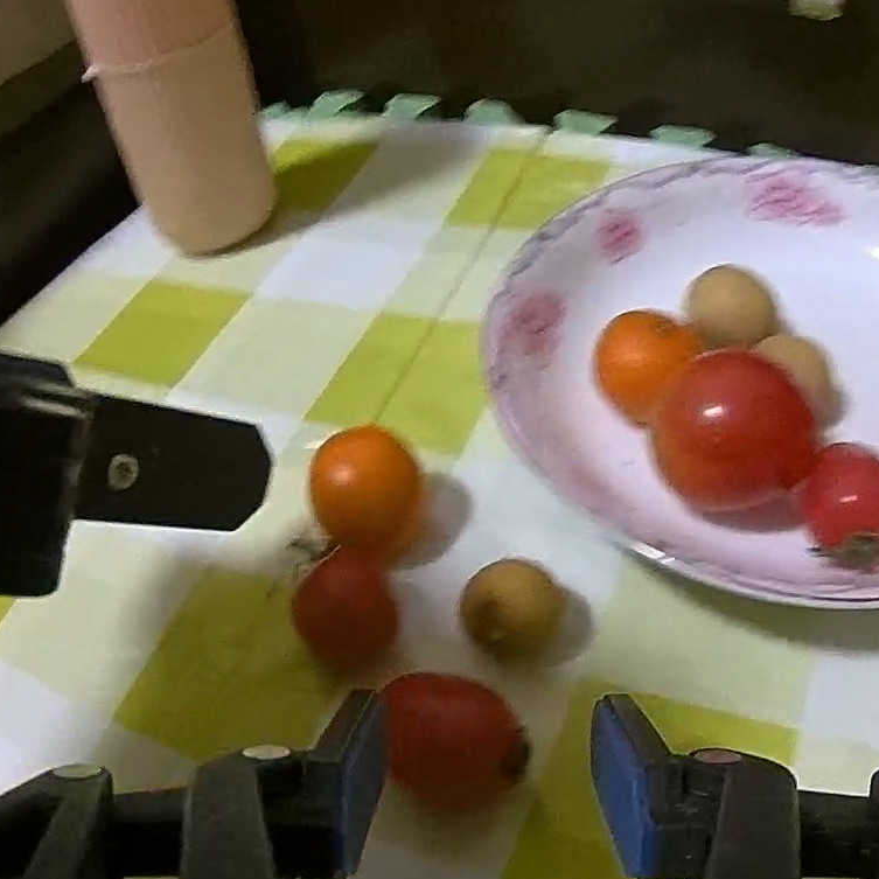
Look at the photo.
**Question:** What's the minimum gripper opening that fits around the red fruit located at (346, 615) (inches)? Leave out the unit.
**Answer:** 1

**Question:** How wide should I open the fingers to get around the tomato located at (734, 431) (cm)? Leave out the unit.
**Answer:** 4

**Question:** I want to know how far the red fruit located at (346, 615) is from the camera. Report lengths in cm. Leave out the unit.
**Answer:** 20

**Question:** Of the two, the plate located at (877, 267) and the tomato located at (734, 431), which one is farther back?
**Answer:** plate

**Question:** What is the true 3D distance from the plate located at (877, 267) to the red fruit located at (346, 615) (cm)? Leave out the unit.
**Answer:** 21

